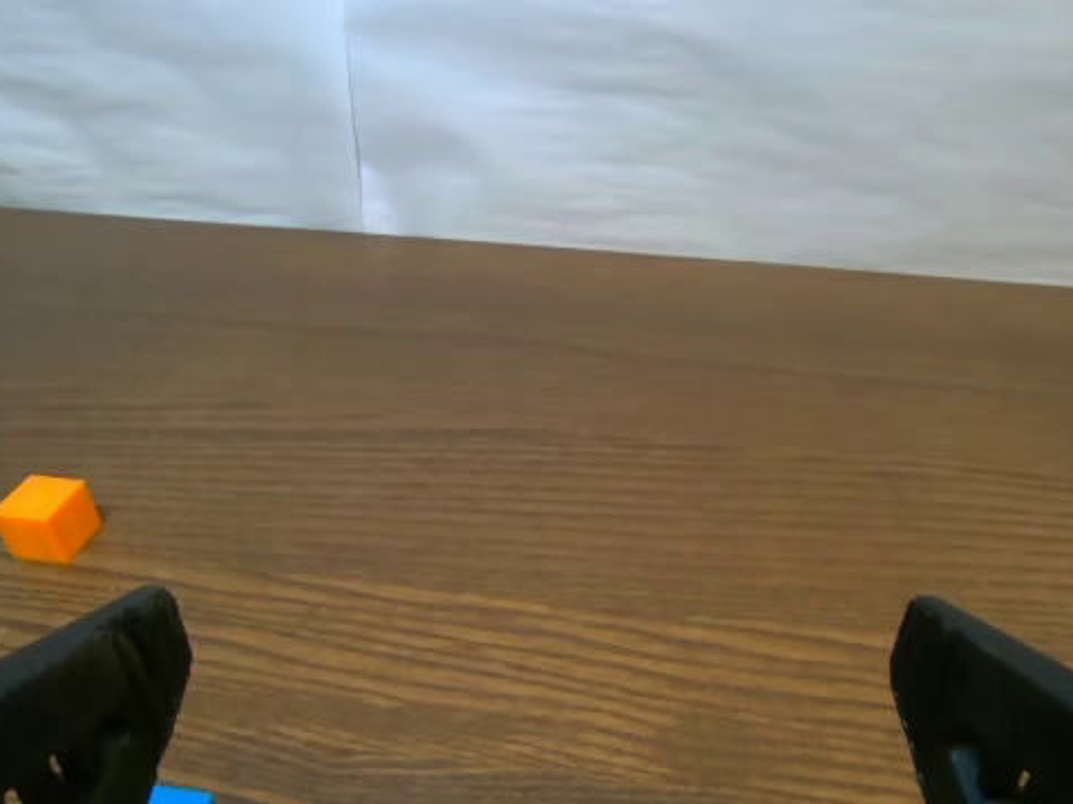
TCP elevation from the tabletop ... 16.3 cm
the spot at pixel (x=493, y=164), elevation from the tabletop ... 6.6 cm
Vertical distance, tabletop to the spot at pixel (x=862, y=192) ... 6.4 cm
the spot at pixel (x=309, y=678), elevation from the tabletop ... 0.0 cm
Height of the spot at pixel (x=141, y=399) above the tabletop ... 0.0 cm
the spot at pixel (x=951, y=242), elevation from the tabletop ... 2.9 cm
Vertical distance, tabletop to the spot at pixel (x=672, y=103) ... 12.2 cm
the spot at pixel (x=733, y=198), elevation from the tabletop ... 5.2 cm
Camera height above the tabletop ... 24.5 cm
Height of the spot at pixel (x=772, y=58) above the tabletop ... 15.7 cm
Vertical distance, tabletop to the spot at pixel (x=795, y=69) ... 15.0 cm
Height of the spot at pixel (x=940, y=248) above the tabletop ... 2.3 cm
